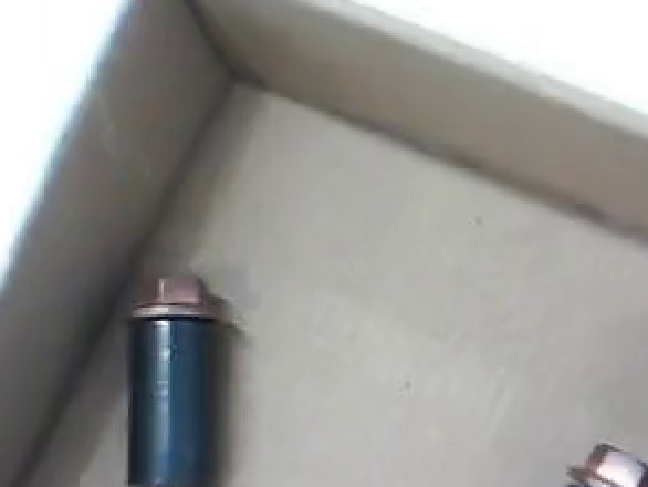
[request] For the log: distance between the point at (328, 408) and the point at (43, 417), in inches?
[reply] 2.5 in
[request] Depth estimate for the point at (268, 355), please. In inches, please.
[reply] 9.7 in
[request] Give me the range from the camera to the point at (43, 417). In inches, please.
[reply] 9.8 in
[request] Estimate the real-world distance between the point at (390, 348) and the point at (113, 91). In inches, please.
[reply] 3.2 in
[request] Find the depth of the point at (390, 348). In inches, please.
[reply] 9.6 in
